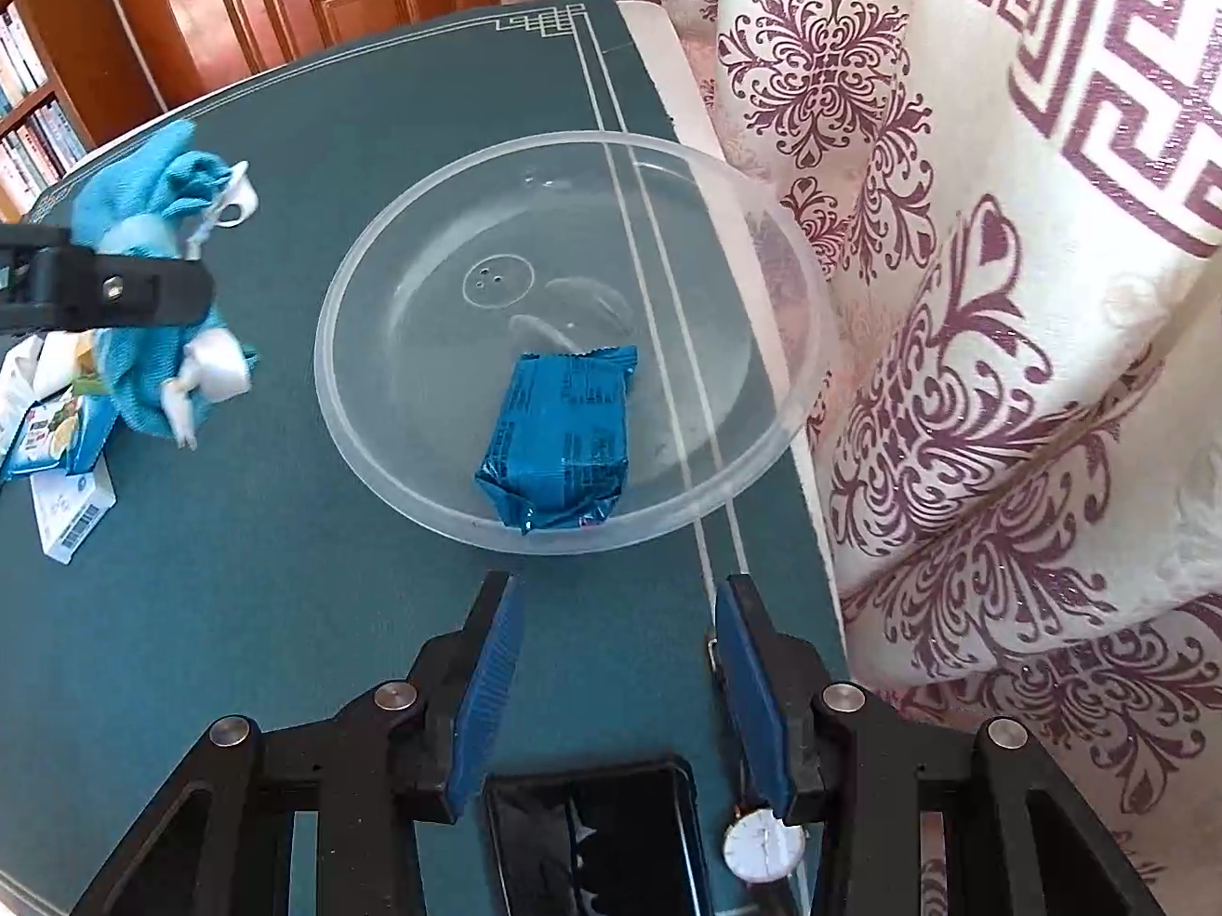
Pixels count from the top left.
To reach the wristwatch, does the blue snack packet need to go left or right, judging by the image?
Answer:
right
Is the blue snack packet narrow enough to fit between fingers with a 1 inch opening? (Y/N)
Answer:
N
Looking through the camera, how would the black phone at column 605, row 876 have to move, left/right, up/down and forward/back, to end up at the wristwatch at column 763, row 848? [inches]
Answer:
right by 2 inches, up by 0 inches, forward by 0 inches
